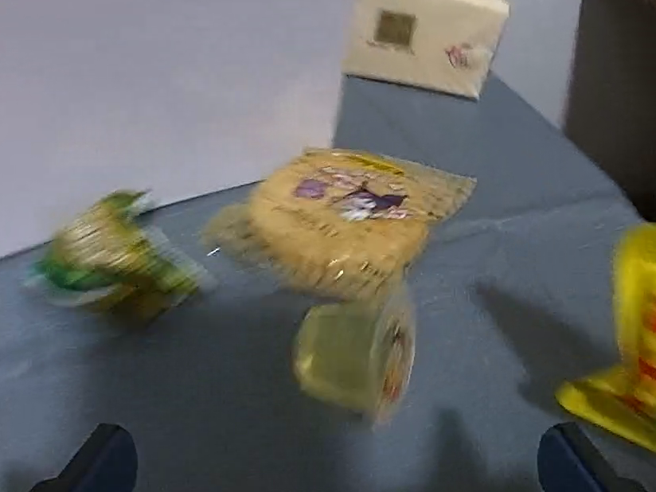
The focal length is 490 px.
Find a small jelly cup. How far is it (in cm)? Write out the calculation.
Location: (358, 360)
Opposite edges: (341, 301), (379, 421)
Size in pixels = sqrt((379 - 341)**2 + (421 - 301)**2) = 126 px
True size ~ 4.1 cm
Distance from the camera = focal length * true size / size in pixels = 490 * 4.1 / 126 = 15.9 cm
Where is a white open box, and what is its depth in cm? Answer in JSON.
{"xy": [48, 85], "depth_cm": 13.9}
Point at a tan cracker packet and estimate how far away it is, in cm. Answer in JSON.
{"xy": [350, 220], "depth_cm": 19.2}
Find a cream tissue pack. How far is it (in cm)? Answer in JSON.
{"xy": [430, 29], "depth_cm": 27.7}
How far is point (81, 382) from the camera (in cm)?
15.7
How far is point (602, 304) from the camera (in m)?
0.22
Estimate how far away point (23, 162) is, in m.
0.16
